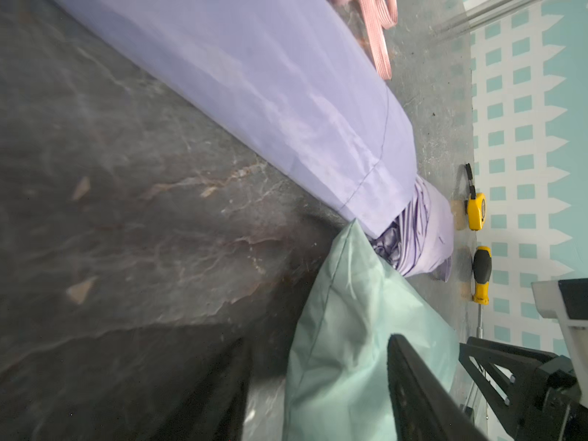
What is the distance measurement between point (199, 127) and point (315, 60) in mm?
46

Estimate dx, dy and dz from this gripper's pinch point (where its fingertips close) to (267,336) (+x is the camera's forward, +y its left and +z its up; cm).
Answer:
(1.3, 2.0, 0.1)

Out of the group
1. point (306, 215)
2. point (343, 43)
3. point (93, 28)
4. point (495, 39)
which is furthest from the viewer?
point (495, 39)

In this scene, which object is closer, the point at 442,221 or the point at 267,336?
the point at 267,336

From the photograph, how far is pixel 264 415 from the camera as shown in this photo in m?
0.108

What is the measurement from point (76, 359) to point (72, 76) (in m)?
0.067

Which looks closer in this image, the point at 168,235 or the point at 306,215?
the point at 168,235

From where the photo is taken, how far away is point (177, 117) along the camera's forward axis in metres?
0.084

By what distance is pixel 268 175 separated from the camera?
110 mm

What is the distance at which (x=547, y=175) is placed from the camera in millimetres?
466

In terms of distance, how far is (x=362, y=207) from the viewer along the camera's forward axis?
4.80 inches

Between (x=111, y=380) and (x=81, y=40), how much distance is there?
0.084 metres

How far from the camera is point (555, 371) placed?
8.17 inches

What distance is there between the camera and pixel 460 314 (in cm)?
38.5

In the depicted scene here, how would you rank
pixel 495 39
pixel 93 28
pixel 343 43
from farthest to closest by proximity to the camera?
pixel 495 39 → pixel 343 43 → pixel 93 28

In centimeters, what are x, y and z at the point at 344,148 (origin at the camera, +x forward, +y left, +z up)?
(10.2, -2.2, 2.8)

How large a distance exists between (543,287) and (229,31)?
31.2 cm

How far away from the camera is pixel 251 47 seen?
7.2cm

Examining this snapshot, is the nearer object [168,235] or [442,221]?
[168,235]

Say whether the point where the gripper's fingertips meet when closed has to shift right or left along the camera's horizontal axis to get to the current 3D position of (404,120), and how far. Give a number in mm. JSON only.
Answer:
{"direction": "right", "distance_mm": 57}

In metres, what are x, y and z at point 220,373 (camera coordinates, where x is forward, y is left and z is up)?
(0.077, 0.021, -0.043)

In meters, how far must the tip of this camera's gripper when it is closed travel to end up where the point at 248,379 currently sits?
0.028

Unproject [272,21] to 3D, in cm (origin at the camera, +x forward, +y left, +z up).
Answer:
(7.4, 0.6, 5.6)

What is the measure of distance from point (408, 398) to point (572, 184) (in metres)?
0.647

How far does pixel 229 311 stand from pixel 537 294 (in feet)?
0.935

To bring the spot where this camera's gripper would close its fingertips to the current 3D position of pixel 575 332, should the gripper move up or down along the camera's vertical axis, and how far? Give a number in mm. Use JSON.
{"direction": "down", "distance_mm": 42}

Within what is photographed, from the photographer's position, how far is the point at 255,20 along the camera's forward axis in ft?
0.232
